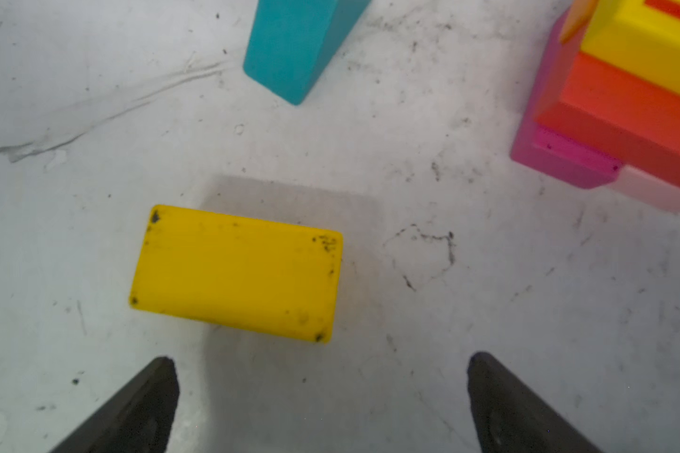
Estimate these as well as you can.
### Need depth of the orange block at x=599, y=104 from the camera.
[1] 9.3 centimeters [2] 16.3 centimeters
1

### Current distance from fingertips to the teal block at x=312, y=6?
[1] 52.0 centimeters [2] 24.0 centimeters [3] 112.7 centimeters [4] 11.1 centimeters
4

### Camera view: the orange block at x=599, y=104 left or right of the gripper?
[1] left [2] right
2

